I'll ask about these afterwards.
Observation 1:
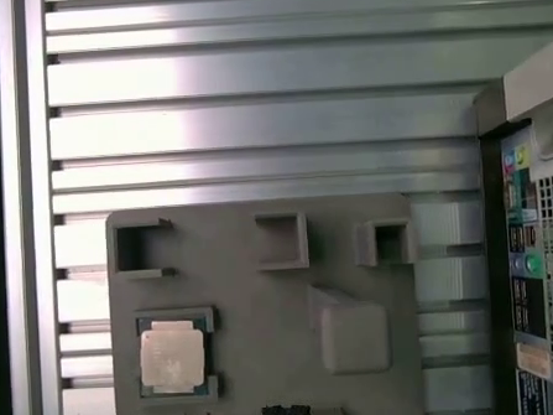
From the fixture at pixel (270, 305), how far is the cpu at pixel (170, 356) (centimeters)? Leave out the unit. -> 7.7
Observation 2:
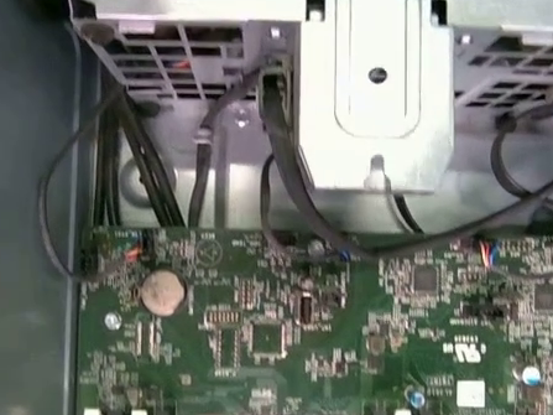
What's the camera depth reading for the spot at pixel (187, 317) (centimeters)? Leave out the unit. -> 22.6
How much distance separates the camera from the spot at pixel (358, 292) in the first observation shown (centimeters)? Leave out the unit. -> 34.9
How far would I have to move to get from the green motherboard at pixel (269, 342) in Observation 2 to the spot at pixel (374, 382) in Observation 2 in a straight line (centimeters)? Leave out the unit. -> 5.3
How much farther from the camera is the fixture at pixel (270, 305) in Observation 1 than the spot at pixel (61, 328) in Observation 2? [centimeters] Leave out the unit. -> 13.5
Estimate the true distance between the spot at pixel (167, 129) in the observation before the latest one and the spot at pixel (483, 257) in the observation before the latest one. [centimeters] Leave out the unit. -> 24.7
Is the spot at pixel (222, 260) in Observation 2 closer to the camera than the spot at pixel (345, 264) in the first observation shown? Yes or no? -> yes
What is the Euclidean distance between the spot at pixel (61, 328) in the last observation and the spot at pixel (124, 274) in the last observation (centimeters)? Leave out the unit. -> 3.7
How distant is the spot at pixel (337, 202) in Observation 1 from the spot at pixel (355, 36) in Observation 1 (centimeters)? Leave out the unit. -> 12.3
